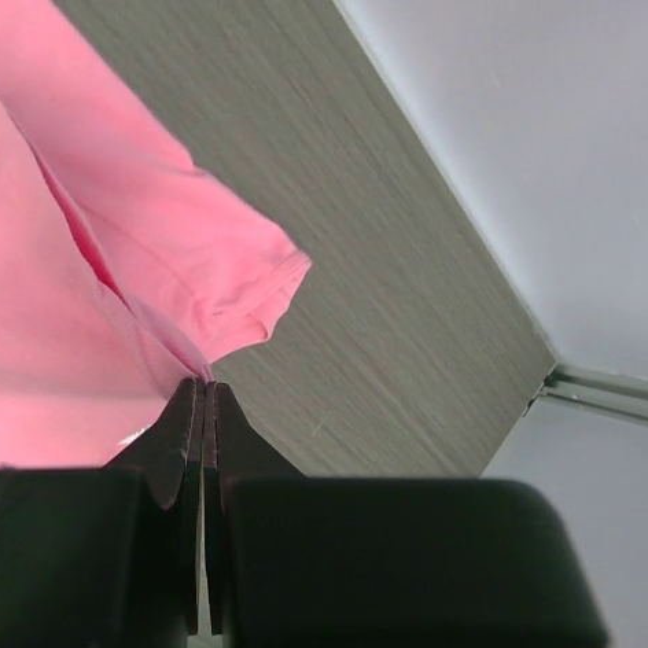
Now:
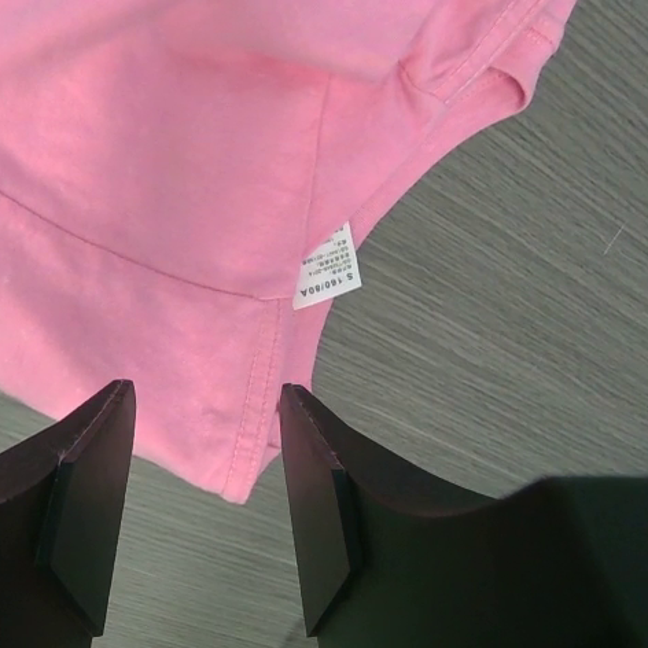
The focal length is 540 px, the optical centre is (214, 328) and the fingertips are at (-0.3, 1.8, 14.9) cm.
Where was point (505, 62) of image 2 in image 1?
[257, 312]
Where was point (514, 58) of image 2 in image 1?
[262, 311]
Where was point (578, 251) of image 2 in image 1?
[296, 432]
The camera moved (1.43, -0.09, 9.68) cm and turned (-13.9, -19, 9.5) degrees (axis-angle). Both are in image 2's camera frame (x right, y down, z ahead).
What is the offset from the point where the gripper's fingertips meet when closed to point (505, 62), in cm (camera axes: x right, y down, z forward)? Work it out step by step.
Same point in image 1: (257, 312)
Lens distortion: small
With the camera's turn undone = (257, 312) rotated by (13.9, 19, -9.5) degrees = (440, 145)
Shift in y = 145 - 62 = 83 px
Pixels from centre = 145 - 328 = -183 px
Depth = (focal length × move down - pixels from centre × move ahead) / shift = (540 × (-0.09) - (-183) × 9.68) / 83 = (-48.6 - (-1771.44)) / 83 = 1722.84 / 83 = 20.8 cm
Right of the camera ≈ 11.4 cm
Down from the camera ≈ -10.5 cm
From the fingertips = (right, down, depth) - fingertips = (11.4, -10.5, 20.8) - (-0.3, 1.8, 14.9) = (11.7, -12.3, 5.9) cm
Between the fingers? no
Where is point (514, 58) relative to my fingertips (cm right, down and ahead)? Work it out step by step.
Same point in image 1: (262, 311)
Lens distortion: small
With the camera's turn undone = (262, 311) rotated by (13.9, 19, -9.5) degrees = (446, 142)
Shift in y = 142 - 58 = 84 px
Pixels from centre = 142 - 328 = -186 px
Depth = (focal length × move down - pixels from centre × move ahead) / shift = (540 × (-0.09) - (-186) × 9.68) / 84 = (-48.6 - (-1800.48)) / 84 = 1751.88 / 84 = 20.9 cm
Right of the camera ≈ 11.8 cm
Down from the camera ≈ -10.7 cm
From the fingertips = (right, down, depth) - fingertips = (11.8, -10.7, 20.9) - (-0.3, 1.8, 14.9) = (12.1, -12.5, 6.0) cm
Between the fingers? no
